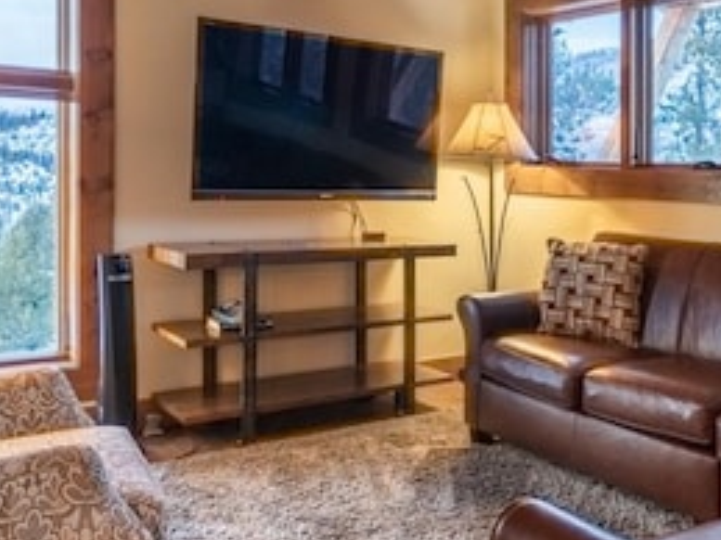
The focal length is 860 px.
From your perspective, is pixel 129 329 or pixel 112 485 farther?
pixel 129 329

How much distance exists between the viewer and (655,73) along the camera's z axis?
13.3 feet

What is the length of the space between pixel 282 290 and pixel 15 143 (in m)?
1.35

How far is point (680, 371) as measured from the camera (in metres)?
2.97

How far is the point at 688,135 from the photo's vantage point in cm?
389

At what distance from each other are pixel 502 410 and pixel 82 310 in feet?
5.98

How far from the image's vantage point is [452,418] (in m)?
4.09

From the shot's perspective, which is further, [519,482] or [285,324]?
[285,324]

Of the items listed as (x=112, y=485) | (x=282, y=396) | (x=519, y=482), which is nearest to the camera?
(x=112, y=485)

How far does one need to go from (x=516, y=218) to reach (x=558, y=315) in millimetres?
1319

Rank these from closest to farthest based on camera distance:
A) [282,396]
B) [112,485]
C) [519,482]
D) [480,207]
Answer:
[112,485] → [519,482] → [282,396] → [480,207]

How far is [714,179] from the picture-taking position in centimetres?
366

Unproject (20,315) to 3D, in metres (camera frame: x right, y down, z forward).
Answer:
(-1.37, 0.17, 3.82)

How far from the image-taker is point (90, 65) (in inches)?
148

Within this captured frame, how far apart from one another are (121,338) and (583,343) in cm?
183

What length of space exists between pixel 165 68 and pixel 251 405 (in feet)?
5.05

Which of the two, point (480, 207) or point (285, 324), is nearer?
point (285, 324)

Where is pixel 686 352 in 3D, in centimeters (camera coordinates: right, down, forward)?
(131, 33, 332)

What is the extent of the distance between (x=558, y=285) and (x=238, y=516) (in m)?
1.60

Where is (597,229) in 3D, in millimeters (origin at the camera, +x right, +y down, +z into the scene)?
(1238, -211, 4328)

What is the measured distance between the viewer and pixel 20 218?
3.78m

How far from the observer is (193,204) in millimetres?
4080

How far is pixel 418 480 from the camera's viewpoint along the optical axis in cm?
331
